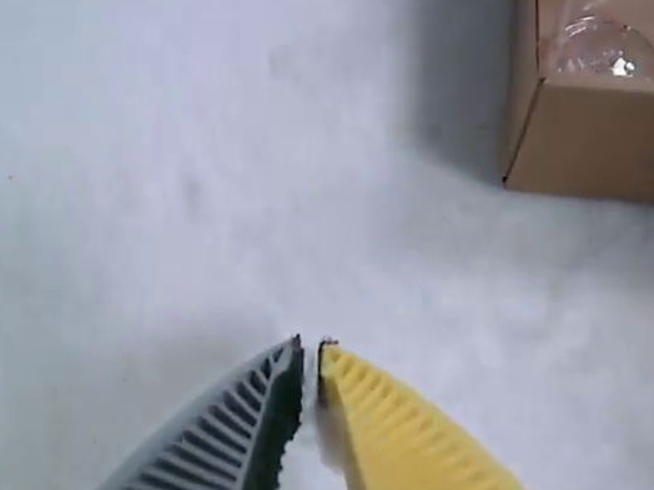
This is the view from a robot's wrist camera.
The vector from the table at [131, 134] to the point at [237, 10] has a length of 6 centimeters.
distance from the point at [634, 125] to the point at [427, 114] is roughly 7 centimeters
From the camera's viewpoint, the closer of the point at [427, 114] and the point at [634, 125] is the point at [634, 125].
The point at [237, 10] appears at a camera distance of 22 centimeters.
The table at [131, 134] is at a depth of 20 centimeters.
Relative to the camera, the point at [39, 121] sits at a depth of 21 centimeters.
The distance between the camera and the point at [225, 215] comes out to 18 centimeters.
